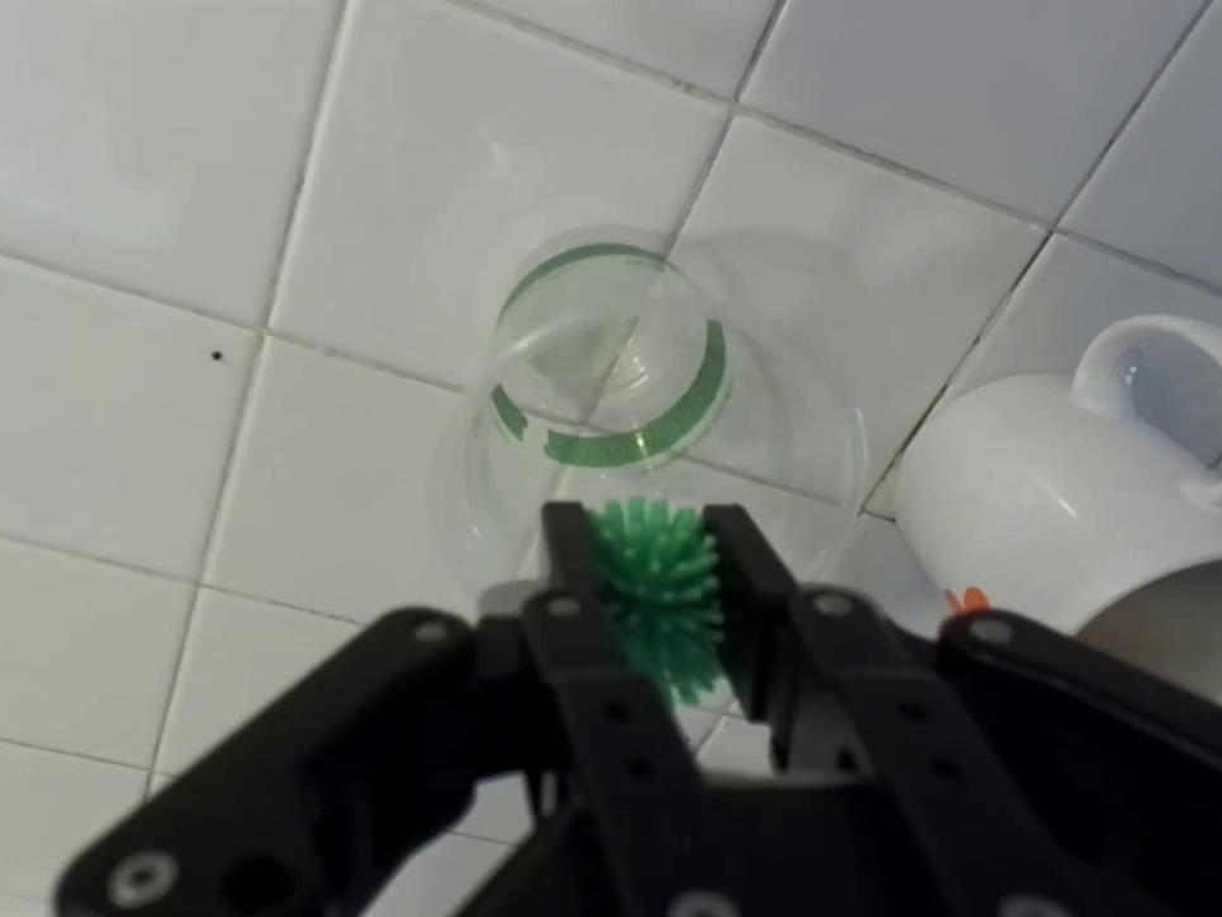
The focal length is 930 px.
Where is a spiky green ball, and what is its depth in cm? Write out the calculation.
Position in the image: (656, 545)
Endpoints: (647, 501), (680, 701)
Size in pixels = √((680 − 647)² + (701 − 501)²) = 203 px
Real size ≈ 3.5 cm
Distance = focal length × real size / size in pixels = 930 × 3.5 / 203 = 16.0 cm
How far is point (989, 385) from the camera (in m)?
0.316
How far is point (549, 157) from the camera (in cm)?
27.4
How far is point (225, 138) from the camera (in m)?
0.270
